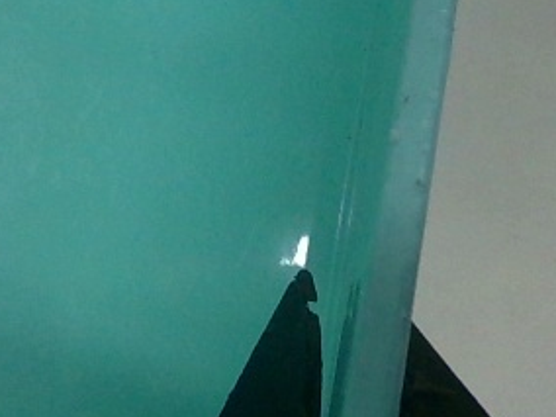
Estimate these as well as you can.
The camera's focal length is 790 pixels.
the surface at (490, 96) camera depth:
178 millimetres
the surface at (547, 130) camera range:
176 millimetres
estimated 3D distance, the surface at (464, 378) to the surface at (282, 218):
49 millimetres
